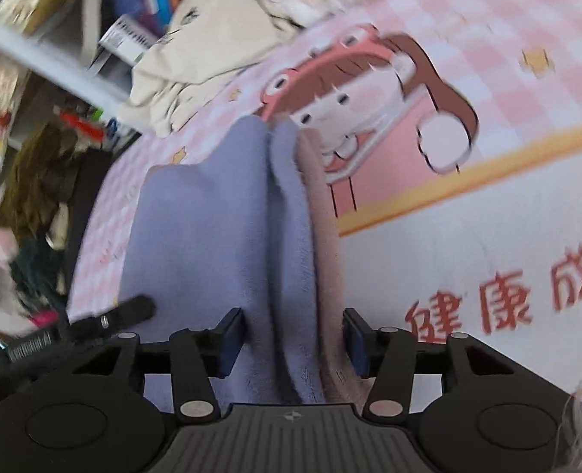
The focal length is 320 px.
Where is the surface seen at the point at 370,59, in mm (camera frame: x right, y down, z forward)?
(66, -147, 232)

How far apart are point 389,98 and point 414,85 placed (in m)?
0.021

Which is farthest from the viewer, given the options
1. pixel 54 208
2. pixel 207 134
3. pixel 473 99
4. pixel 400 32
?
pixel 54 208

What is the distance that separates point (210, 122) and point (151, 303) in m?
0.258

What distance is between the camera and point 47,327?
0.134 meters

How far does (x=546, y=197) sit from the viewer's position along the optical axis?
119 mm

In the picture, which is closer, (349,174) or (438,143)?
(438,143)

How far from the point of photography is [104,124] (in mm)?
575

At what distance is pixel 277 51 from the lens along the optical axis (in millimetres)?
335

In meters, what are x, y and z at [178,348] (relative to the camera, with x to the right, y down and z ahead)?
(-0.031, 0.031, 0.081)

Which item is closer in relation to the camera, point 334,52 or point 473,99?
point 473,99

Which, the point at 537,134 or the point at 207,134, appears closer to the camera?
the point at 537,134

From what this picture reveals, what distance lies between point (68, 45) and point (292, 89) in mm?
465

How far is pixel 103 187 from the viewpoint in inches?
23.35

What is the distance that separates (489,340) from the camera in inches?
4.60

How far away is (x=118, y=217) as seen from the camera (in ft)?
1.478

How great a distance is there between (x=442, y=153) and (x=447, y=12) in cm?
15.4

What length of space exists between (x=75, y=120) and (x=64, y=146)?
13.0 centimetres

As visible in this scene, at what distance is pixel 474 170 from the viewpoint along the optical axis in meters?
0.150

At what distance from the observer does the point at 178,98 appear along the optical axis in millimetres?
415

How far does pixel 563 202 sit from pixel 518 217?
26 mm

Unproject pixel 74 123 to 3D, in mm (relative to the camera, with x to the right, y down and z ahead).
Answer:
(-444, -234, 522)

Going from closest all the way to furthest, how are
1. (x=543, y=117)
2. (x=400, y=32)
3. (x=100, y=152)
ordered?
(x=543, y=117) < (x=400, y=32) < (x=100, y=152)
